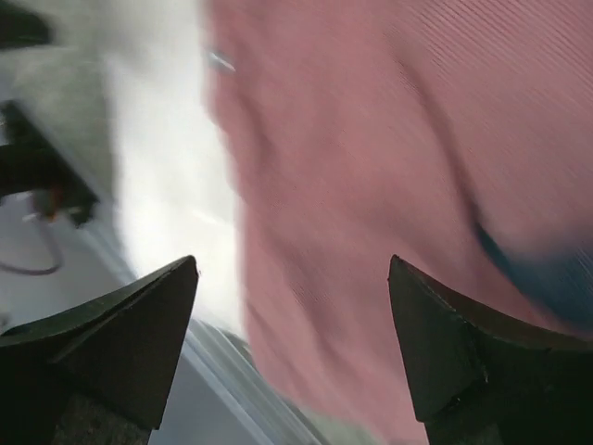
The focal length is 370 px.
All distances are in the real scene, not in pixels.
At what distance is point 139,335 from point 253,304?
0.174 m

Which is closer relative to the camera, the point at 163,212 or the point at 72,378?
the point at 72,378

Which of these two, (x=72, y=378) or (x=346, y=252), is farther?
(x=346, y=252)

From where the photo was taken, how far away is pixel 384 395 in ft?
0.714

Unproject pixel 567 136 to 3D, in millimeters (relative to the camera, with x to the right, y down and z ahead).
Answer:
(105, -33, 144)

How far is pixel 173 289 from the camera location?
0.125m

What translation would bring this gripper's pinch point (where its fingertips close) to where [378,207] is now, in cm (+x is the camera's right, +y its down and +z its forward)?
(4.3, -2.5, 3.4)

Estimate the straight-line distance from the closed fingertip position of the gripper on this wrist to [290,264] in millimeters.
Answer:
89

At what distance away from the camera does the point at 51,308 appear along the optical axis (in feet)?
2.094

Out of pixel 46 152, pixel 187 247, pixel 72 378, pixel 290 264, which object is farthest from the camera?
pixel 46 152

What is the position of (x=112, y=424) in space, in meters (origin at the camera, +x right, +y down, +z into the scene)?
(-0.046, 0.049, 0.087)

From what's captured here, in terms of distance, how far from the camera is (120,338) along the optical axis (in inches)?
3.55

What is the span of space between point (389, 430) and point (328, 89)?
20.8cm

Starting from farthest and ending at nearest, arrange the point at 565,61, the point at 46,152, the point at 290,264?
1. the point at 46,152
2. the point at 290,264
3. the point at 565,61

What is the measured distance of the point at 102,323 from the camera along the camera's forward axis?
8.2cm

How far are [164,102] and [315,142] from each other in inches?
5.38

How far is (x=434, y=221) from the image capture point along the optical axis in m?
0.178

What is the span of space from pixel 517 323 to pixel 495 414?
0.079ft

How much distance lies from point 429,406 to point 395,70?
0.136m

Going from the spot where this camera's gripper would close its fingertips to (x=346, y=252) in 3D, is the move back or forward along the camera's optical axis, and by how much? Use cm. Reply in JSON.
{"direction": "forward", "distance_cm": 4.8}

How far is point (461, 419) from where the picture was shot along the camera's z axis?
80 mm

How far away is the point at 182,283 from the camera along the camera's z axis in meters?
0.135

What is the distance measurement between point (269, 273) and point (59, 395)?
18.6 centimetres

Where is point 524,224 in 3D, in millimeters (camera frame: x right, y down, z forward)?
(97, 2, 158)

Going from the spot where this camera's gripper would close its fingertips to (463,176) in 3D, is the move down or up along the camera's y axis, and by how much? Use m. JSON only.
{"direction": "up", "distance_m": 0.039}

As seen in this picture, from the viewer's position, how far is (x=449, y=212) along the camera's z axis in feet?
0.571

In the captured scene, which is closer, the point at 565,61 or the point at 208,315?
the point at 565,61
